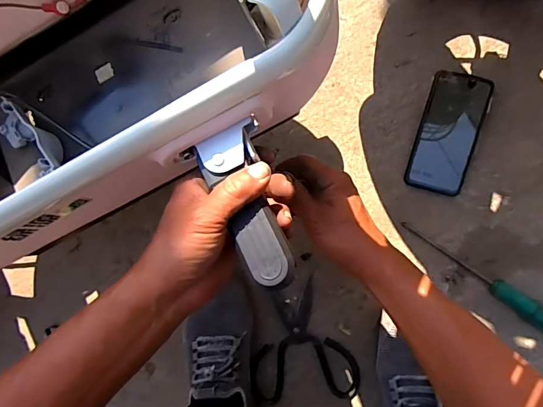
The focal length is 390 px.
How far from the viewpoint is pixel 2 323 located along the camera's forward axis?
65.7 centimetres

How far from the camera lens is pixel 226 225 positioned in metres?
0.293

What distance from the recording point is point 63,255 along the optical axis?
63.8 cm

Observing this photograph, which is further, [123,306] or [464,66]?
[464,66]

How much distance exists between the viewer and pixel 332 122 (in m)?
0.586

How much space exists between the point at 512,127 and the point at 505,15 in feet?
0.506

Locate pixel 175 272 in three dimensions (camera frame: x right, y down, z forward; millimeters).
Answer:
(-70, 50, 285)

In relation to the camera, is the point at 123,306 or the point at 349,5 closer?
the point at 123,306

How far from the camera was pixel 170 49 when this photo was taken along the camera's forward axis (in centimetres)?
47.1

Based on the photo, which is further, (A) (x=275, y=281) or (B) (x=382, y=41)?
(B) (x=382, y=41)

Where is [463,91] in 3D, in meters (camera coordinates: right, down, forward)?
(0.262, -0.152, 0.535)

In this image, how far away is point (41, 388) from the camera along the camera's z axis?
275mm

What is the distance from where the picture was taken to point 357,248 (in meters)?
0.367

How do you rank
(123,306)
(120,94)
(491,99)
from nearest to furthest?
(123,306)
(120,94)
(491,99)

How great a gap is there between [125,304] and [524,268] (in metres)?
0.533

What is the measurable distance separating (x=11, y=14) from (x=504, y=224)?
0.674 metres

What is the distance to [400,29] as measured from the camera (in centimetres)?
56.5

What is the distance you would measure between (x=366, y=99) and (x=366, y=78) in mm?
31

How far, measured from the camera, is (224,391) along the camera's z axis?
0.504m

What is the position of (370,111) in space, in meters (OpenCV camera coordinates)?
(0.146, -0.136, 0.578)

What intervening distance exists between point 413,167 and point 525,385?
0.321 m

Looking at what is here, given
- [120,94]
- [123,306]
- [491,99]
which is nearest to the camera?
[123,306]

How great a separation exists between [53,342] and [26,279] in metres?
0.449
